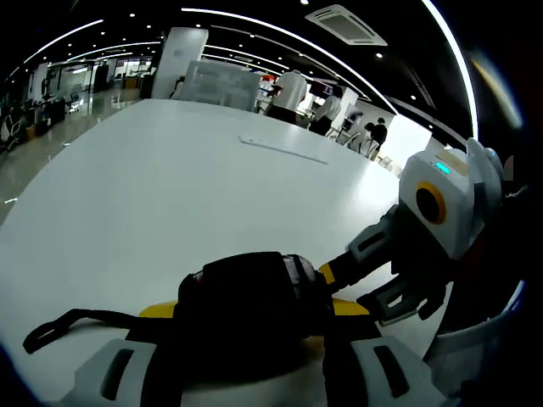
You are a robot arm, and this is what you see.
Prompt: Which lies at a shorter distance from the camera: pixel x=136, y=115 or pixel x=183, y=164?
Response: pixel x=183, y=164

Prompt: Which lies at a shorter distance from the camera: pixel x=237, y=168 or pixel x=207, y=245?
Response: pixel x=207, y=245

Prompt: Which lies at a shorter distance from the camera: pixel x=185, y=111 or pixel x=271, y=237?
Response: pixel x=271, y=237

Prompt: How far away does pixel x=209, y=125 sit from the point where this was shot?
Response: approx. 0.443 m

